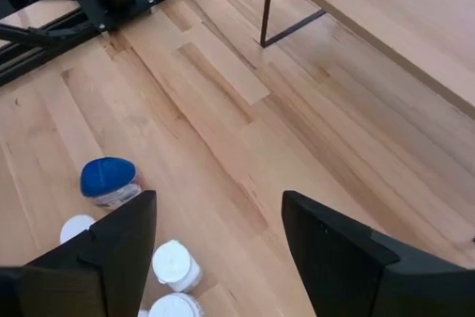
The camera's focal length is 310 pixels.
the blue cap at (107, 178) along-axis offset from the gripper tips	8.7 in
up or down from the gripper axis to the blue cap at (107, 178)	down
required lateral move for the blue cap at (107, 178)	left
